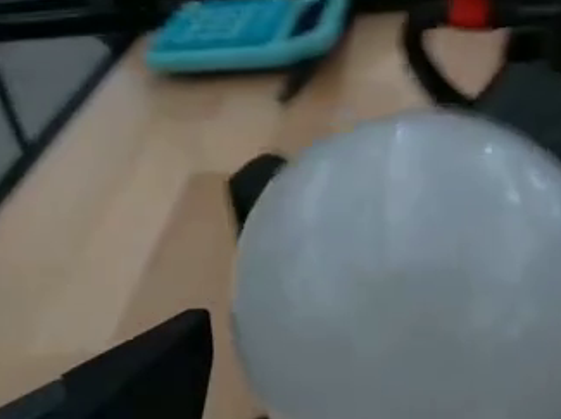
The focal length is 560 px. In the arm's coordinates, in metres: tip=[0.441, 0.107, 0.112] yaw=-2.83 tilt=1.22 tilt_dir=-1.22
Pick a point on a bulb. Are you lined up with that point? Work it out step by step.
Bulb: pixel (427, 299)
Spot straight below the gripper: (385, 332)
Offset right in the picture ≈ 0.005 m
Offset up in the picture ≈ -0.023 m (as if seen from straight overhead; perspective puts the point's pixel above the landing spot)
Picture right, in the arm's axes = (cos(yaw), sin(yaw)) = (cos(-2.83), sin(-2.83)) = (-0.952, -0.307)
Picture up, in the arm's axes = (-sin(yaw), cos(yaw)) = (0.307, -0.952)
Move = offset right × picture right + offset up × picture up = 0.005 × (-0.952, -0.307) + (-0.023) × (0.307, -0.952) = (-0.012, 0.020) m
Target = tip + move = (0.441, 0.107) + (-0.012, 0.020) = (0.429, 0.127) m
Length of the move = √((-0.012)² + 0.020²) = 0.023 m
Lined up (within 0.02 m)? 0.023 ≥ 0.02, so no
